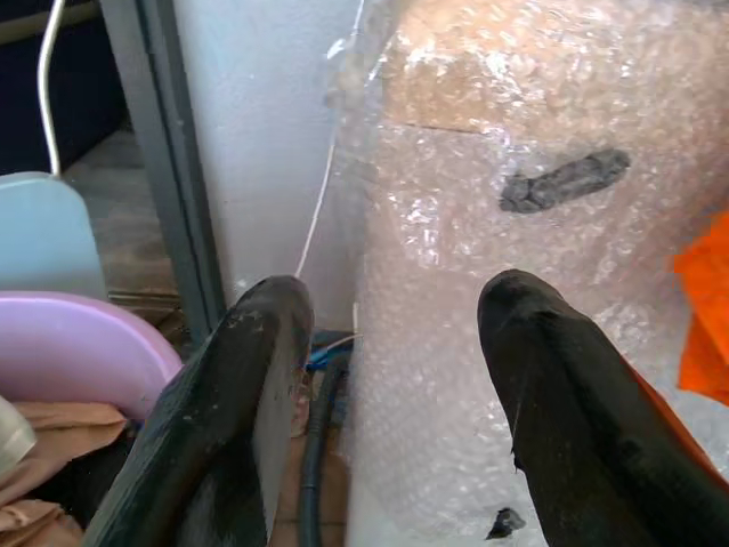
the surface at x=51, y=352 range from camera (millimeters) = 378
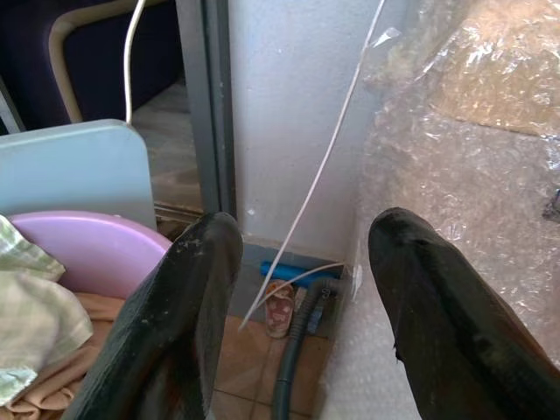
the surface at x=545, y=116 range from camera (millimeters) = 141
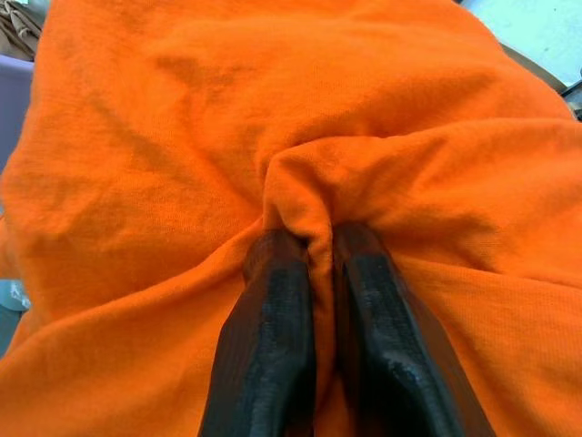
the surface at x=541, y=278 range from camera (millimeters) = 84
